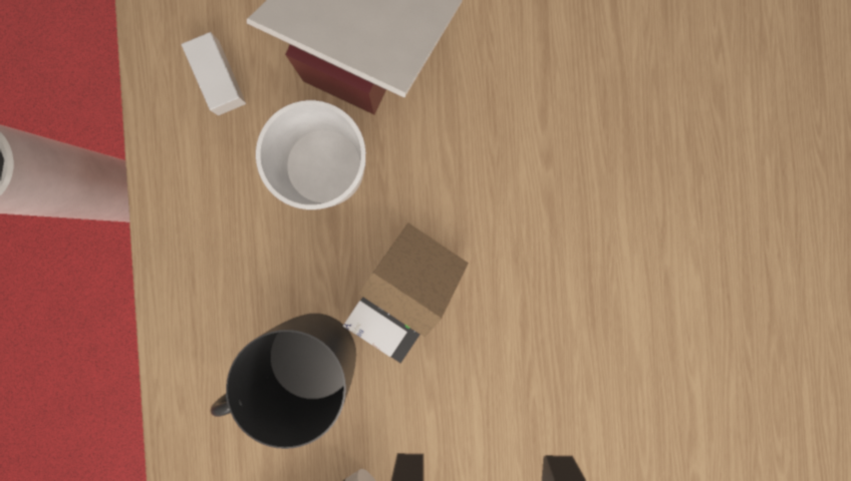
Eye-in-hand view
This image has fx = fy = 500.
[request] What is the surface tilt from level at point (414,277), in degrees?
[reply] 47 degrees.
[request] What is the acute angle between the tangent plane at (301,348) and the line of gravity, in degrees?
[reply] 90 degrees.
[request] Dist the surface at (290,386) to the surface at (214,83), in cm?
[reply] 30cm.
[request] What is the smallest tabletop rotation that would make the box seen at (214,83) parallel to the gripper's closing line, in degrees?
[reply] 66 degrees.
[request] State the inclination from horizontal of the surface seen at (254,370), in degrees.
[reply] 88 degrees.
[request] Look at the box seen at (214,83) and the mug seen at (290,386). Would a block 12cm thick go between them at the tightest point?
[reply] Yep.
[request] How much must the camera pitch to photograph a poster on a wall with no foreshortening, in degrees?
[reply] 88 degrees.
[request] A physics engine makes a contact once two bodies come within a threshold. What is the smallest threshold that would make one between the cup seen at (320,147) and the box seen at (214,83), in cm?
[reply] 6cm.
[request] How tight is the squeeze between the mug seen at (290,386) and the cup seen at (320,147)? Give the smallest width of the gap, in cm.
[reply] 10cm.
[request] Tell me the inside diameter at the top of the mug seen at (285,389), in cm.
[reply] 9cm.
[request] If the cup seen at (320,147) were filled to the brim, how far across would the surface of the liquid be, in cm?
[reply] 9cm.
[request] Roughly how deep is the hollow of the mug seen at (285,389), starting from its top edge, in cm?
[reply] 11cm.
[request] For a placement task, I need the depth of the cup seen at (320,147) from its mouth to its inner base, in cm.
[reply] 7cm.
